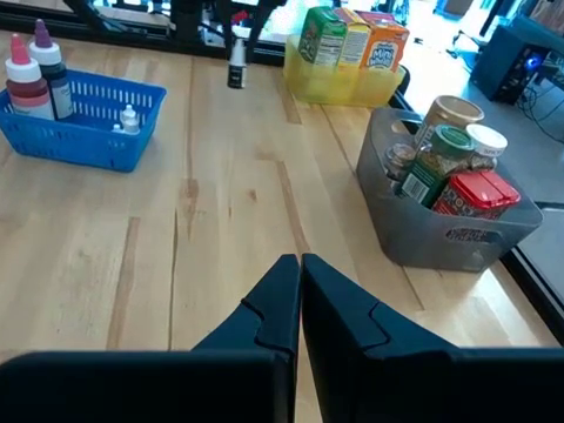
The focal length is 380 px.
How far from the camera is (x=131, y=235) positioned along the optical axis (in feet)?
1.162

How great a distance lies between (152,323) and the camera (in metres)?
0.296

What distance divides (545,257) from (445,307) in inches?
73.02

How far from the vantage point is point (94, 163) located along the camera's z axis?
1.321ft

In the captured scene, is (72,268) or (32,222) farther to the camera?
(32,222)

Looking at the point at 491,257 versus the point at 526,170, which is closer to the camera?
the point at 491,257

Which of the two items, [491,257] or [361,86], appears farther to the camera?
[361,86]

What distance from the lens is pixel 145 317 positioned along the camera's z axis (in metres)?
0.298

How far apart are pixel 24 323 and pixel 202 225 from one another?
6.70 inches

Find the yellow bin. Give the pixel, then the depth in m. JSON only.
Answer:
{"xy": [349, 75], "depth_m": 0.614}

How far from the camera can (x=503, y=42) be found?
10.323 feet

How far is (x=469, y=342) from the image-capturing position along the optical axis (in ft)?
1.143

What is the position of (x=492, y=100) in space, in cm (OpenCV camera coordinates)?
(178.7, -94.3, 326.6)

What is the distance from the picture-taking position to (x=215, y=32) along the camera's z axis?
26.63 inches

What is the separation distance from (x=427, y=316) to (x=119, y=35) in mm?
636

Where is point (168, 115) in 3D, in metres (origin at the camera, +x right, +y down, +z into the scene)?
(-0.155, -0.131, 0.516)

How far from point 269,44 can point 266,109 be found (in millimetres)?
221

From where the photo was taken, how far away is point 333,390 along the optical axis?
7.6 centimetres
